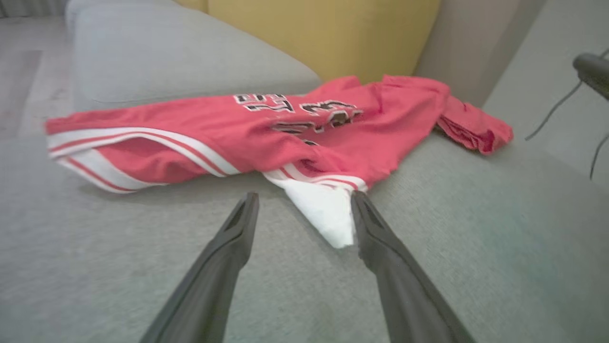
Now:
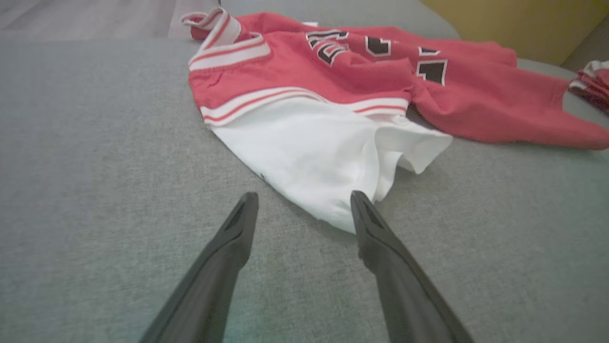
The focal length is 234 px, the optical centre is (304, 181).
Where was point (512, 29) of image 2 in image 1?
[357, 65]
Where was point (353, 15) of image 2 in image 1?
[206, 76]
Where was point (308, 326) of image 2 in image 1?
out of view
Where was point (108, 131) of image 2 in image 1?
out of view
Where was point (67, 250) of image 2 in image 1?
out of view
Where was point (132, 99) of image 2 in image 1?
out of view
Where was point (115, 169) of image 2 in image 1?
out of view
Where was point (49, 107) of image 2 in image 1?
out of view
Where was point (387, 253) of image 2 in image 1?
on the gripper
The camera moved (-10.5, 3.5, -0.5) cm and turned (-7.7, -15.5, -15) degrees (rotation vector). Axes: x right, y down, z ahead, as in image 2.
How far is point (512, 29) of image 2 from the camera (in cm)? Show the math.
Same point in image 1: (357, 65)
Lens distortion: too large to triangulate
Depth by eye ~ 51.7 cm
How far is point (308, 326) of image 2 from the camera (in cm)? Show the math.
Same point in image 1: out of view, so can't triangulate
Depth by eye ~ 9.8 cm
